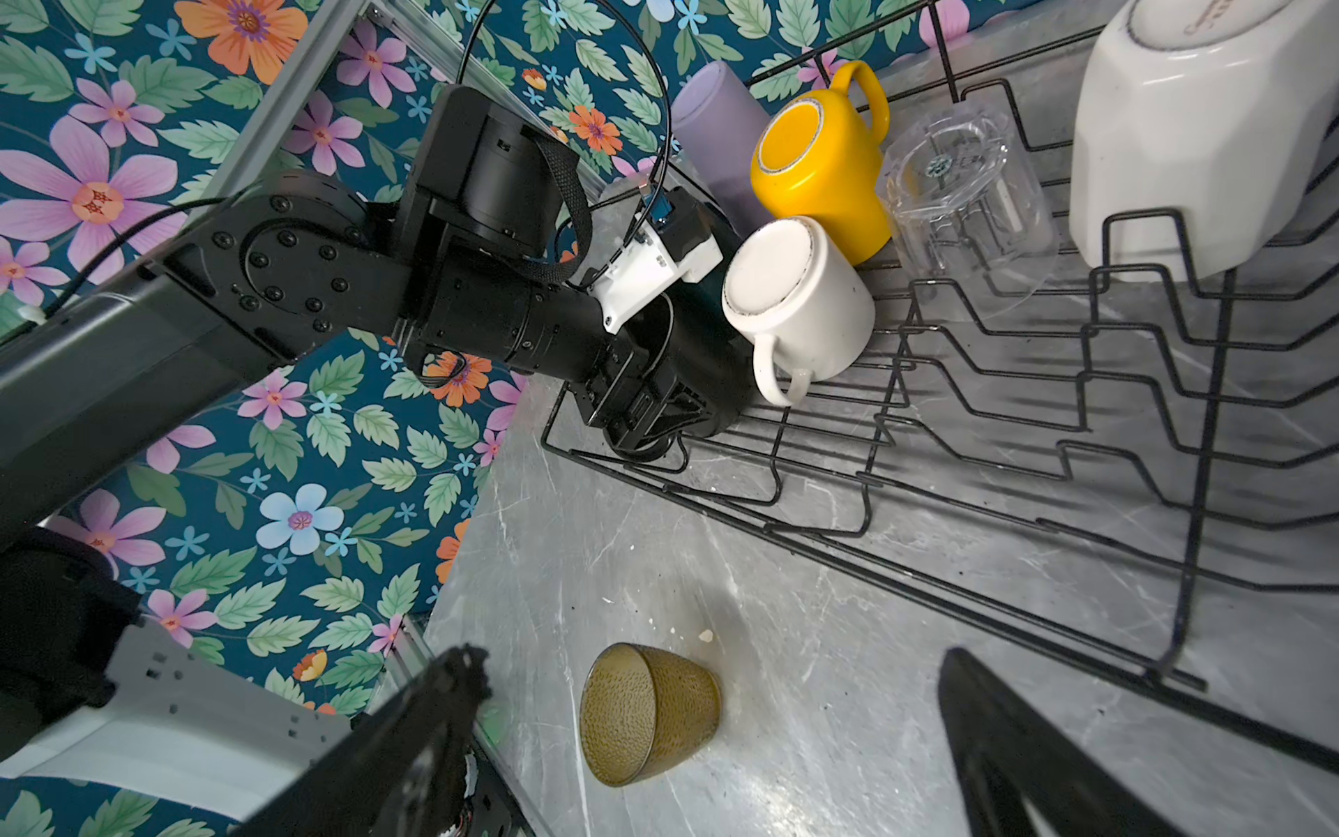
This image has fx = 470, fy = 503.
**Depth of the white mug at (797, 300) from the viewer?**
0.287 meters

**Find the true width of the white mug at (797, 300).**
0.079 meters

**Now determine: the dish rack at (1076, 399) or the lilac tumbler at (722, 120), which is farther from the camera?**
the lilac tumbler

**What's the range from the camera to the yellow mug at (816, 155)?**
0.296 meters

